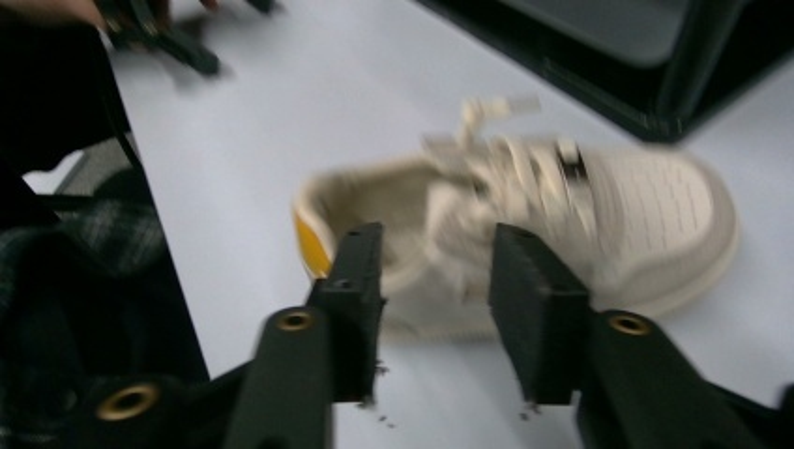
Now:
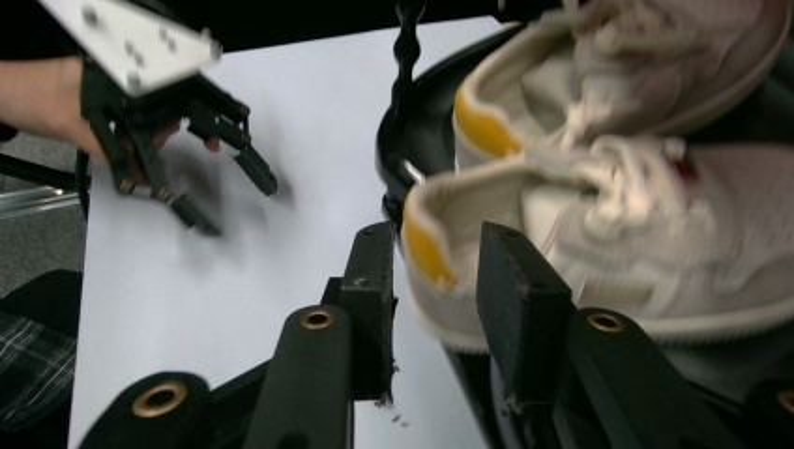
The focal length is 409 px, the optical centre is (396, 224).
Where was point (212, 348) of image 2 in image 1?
[265, 130]
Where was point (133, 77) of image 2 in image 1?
out of view
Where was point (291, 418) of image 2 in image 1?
on the gripper
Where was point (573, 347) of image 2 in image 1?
on the gripper
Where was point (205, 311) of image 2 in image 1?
[249, 110]
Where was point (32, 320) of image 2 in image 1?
[110, 200]
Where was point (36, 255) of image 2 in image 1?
hidden
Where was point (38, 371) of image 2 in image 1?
[131, 237]
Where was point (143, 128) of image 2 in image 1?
out of view
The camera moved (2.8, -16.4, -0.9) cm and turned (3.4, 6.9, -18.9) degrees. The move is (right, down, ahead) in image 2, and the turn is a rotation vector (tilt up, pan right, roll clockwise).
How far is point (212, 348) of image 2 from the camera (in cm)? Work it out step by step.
Same point in image 1: (265, 130)
Lens distortion: small
Corrected for the turn = (265, 130) rotated by (-3.4, -6.9, 18.9) degrees = (247, 105)
Shift in y = 105 - 348 = -243 px
Pixels from centre = 105 - 224 = -119 px
Depth = (focal length * move down - pixels from centre * move ahead) / shift = (409 * (-16.4) - (-119) * (-0.9)) / (-243) = (-6707.6 - 107.1) / (-243) = -6814.7 / (-243) = 28.0 cm
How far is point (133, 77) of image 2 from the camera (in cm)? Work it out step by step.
Same point in image 1: out of view, so can't triangulate
Depth: about 23.9 cm
